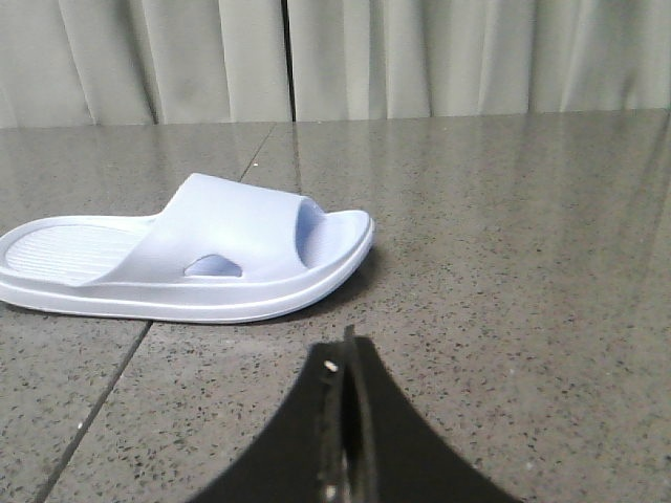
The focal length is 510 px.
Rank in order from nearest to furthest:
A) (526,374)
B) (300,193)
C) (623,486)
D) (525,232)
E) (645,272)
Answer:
(623,486) → (526,374) → (645,272) → (525,232) → (300,193)

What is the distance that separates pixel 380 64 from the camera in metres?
0.688

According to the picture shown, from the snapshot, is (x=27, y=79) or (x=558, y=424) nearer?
(x=558, y=424)

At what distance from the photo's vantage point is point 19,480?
197 millimetres

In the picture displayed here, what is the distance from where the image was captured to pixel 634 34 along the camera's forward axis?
0.667 m

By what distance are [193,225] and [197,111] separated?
1.626 ft

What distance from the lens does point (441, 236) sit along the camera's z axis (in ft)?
1.226

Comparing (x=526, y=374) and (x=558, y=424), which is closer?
(x=558, y=424)

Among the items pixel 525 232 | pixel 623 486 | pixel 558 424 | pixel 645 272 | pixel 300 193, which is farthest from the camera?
pixel 300 193

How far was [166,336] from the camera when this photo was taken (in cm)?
27.7

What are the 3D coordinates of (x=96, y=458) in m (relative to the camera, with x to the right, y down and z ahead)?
(-0.093, 0.086, 0.205)

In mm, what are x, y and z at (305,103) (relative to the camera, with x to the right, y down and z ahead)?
(-37, -189, 718)

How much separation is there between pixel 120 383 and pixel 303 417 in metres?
0.193

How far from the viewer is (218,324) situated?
0.286 meters

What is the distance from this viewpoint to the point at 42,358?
0.865 ft

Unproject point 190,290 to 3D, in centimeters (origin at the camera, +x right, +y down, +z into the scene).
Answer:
(-7.7, 2.8, 28.0)

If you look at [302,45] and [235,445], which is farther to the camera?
[302,45]

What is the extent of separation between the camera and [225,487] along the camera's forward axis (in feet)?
0.211

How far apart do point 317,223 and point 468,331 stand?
12.4 cm

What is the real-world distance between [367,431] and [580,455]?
0.158 meters

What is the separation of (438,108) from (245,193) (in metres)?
0.469

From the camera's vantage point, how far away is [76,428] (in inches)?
8.67

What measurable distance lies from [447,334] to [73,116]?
67.9 cm
